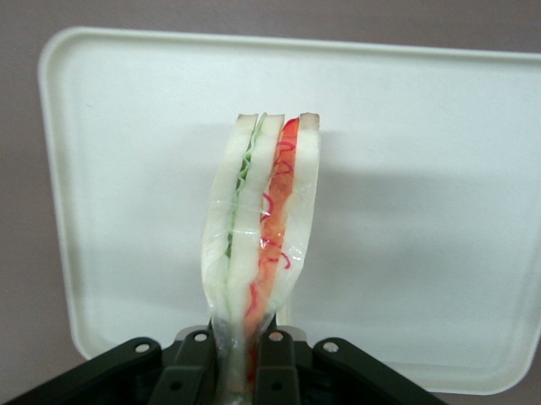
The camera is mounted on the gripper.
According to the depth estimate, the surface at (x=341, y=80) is 22 centimeters from the camera.
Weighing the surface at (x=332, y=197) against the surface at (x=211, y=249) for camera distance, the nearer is the surface at (x=211, y=249).
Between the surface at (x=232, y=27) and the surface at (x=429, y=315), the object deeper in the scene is the surface at (x=429, y=315).
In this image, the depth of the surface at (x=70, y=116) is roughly 23 centimeters.
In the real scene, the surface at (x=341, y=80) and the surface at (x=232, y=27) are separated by 8 centimeters, point to point.
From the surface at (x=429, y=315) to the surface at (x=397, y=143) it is 15 centimeters.
